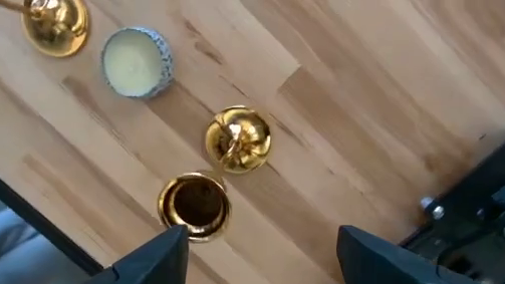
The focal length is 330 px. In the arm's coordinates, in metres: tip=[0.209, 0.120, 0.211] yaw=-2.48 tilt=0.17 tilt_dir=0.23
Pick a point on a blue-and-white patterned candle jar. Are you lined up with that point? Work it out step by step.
Blue-and-white patterned candle jar: pixel (137, 59)
Spot straight below the gripper: (285, 136)
Gap right in the picture ≈ -0.134 m
Gap up in the picture ≈ 0.071 m
Picture right, in the arm's axes = (cos(yaw), sin(yaw)) = (cos(-2.48), sin(-2.48)) = (-0.789, -0.614)
Picture up, in the arm's axes = (-sin(yaw), cos(yaw)) = (0.614, -0.789)
Move = gap right * picture right + gap up * picture up = -0.134 * (-0.789, -0.614) + 0.071 * (0.614, -0.789) = (0.149, 0.026) m
Target = tip + move = (0.209, 0.120) + (0.149, 0.026) = (0.358, 0.146) m
Distance to move = sqrt(0.149^2 + 0.026^2) = 0.151 m
Lined up (within 0.02 m)? 0.151 >= 0.02, so no
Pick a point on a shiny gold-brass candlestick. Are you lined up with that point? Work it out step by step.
Shiny gold-brass candlestick: pixel (54, 18)
Spot straight below the gripper: (285, 136)
Gap right in the picture ≈ -0.220 m
Gap up in the picture ≈ 0.111 m
Picture right, in the arm's axes = (cos(yaw), sin(yaw)) = (cos(-2.48), sin(-2.48)) = (-0.789, -0.614)
Picture up, in the arm's axes = (-sin(yaw), cos(yaw)) = (0.614, -0.789)
Move = gap right * picture right + gap up * picture up = -0.220 * (-0.789, -0.614) + 0.111 * (0.614, -0.789) = (0.242, 0.048) m
Target = tip + move = (0.209, 0.120) + (0.242, 0.048) = (0.451, 0.168) m
Distance to move = sqrt(0.242^2 + 0.048^2) = 0.247 m
Lined up (within 0.02 m)? 0.247 >= 0.02, so no
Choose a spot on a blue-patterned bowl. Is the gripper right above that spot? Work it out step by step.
Blue-patterned bowl: pixel (153, 34)
Spot straight below the gripper: (285, 136)
Gap right in the picture ≈ -0.118 m
Gap up in the picture ≈ 0.092 m
Picture right, in the arm's axes = (cos(yaw), sin(yaw)) = (cos(-2.48), sin(-2.48)) = (-0.789, -0.614)
Picture up, in the arm's axes = (-sin(yaw), cos(yaw)) = (0.614, -0.789)
Move = gap right * picture right + gap up * picture up = -0.118 * (-0.789, -0.614) + 0.092 * (0.614, -0.789) = (0.150, 0.000) m
Target = tip + move = (0.209, 0.120) + (0.150, 0.000) = (0.359, 0.120) m
Distance to move = sqrt(0.150^2 + 0.000^2) = 0.150 m
Lined up (within 0.02 m)? 0.150 >= 0.02, so no
